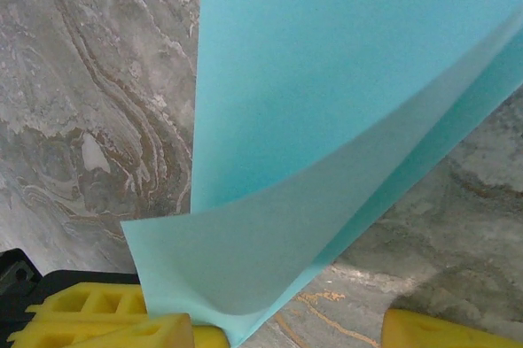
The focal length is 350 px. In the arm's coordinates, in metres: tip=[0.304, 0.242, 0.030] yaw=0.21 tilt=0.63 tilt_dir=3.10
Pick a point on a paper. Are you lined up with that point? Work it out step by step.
Paper: at (338, 89)
Going straight down, the gripper lands at: (317, 300)
Gap right in the picture ~ 0.008 m
Gap up in the picture ~ 0.061 m
Picture right, in the arm's axes = (cos(yaw), sin(yaw)) = (cos(0.21), sin(0.21)) = (0.978, 0.208)
Picture up, in the arm's axes = (-sin(yaw), cos(yaw)) = (-0.208, 0.978)
Move = gap right * picture right + gap up * picture up = 0.008 * (0.978, 0.208) + 0.061 * (-0.208, 0.978) = (-0.005, 0.061) m
Goal = tip + move = (0.304, 0.242) + (-0.005, 0.061) = (0.299, 0.303) m
Distance to move = sqrt((-0.005)**2 + 0.061**2) = 0.061 m
Lined up (within 0.02 m)? 0.061 >= 0.02, so no
